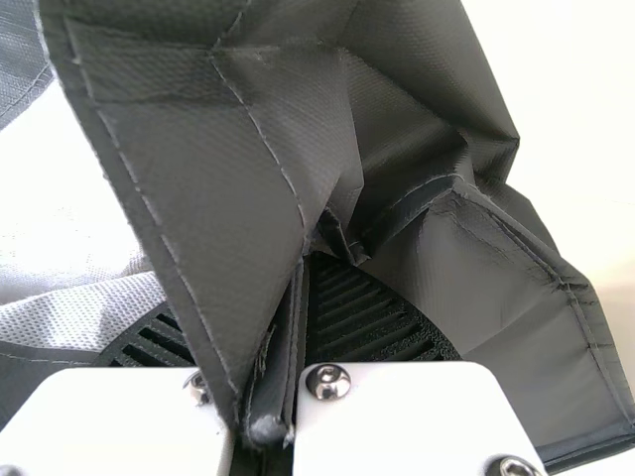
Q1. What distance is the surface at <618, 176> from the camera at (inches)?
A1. Estimated at 12.2 in.

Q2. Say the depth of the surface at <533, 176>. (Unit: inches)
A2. 15.0 in.

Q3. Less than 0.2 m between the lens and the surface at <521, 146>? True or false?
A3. False.

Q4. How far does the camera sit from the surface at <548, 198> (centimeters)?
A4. 37.6 cm, roughly.

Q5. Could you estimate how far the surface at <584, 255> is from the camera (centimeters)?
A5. Maybe 32.9 cm.

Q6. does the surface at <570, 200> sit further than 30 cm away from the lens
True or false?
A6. True.

